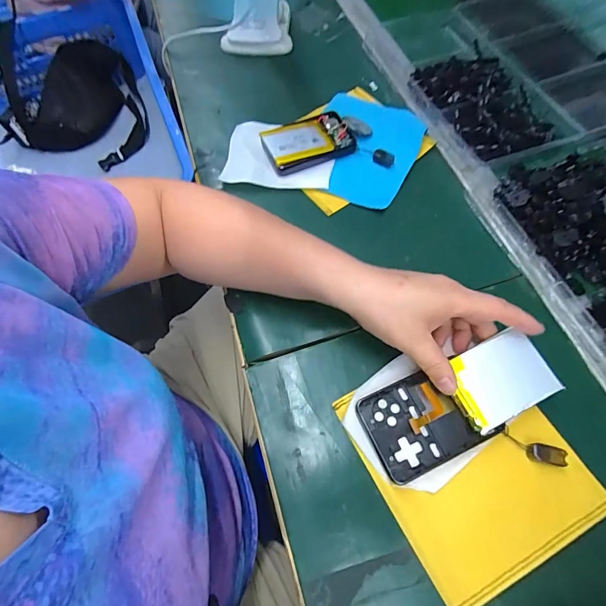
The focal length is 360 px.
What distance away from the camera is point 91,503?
0.212 meters

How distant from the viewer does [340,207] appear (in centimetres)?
42.6

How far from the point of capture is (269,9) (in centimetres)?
53.4

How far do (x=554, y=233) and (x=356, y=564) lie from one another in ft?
1.188

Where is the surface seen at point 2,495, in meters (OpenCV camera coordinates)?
(-0.147, 0.094, 0.178)

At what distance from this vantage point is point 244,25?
1.792ft

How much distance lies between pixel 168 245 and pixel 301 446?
8.67 inches

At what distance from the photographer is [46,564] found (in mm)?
178

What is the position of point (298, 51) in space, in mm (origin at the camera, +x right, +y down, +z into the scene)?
(-7, -389, 562)

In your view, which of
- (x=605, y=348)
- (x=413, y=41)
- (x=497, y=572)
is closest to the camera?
(x=497, y=572)

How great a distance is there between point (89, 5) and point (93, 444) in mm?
953

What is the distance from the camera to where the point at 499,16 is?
1.960 feet

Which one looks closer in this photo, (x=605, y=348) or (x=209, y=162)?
(x=605, y=348)

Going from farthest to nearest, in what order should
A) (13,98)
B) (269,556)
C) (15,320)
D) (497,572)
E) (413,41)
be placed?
(13,98) → (413,41) → (269,556) → (497,572) → (15,320)

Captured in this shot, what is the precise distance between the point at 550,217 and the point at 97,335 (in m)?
0.435

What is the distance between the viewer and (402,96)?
498mm

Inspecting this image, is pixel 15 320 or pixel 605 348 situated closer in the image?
pixel 15 320

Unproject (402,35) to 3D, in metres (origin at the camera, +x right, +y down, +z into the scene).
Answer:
(0.150, -0.404, 0.549)

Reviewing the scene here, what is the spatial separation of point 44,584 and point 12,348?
0.121 m

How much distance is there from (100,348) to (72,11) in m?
0.881

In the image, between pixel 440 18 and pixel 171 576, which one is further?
pixel 440 18

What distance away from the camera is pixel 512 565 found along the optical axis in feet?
0.869

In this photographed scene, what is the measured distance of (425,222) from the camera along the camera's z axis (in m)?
0.413
